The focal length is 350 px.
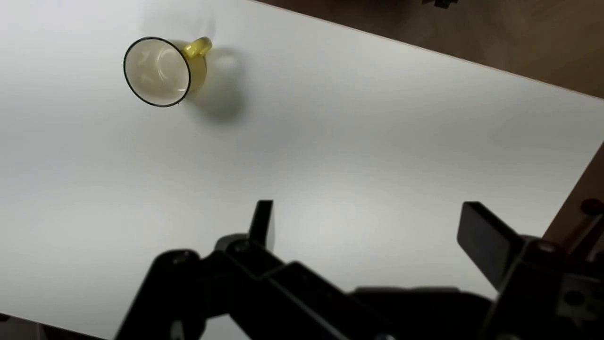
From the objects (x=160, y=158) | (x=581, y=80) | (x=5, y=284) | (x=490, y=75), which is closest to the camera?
(x=490, y=75)

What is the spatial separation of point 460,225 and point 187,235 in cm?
63.8

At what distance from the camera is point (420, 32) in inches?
47.91

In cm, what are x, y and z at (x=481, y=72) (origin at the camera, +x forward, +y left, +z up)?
(55.0, -28.1, 15.8)

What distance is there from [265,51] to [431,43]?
0.883 metres

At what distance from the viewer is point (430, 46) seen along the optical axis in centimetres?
123.1

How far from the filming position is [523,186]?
0.617 metres

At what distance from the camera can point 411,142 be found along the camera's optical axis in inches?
23.60

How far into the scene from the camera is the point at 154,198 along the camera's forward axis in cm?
67.7

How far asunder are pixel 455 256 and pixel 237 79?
20.87 inches

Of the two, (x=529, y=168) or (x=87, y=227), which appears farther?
(x=87, y=227)

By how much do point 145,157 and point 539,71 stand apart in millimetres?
1323

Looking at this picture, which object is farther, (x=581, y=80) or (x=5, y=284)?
(x=581, y=80)

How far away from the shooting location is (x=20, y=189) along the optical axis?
2.265 ft

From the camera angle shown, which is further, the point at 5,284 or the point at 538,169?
the point at 5,284

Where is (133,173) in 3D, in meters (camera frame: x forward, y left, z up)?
(0.659, 0.324, -0.004)

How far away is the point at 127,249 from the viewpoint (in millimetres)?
730

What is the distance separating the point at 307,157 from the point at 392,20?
2.727 ft

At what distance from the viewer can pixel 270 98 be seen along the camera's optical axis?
586 mm

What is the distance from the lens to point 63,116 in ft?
2.049

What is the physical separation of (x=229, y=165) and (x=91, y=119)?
10.19 inches

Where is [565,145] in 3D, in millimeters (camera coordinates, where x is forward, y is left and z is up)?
(586, -441, 44)

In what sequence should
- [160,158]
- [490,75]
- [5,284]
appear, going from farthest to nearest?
[5,284] → [160,158] → [490,75]
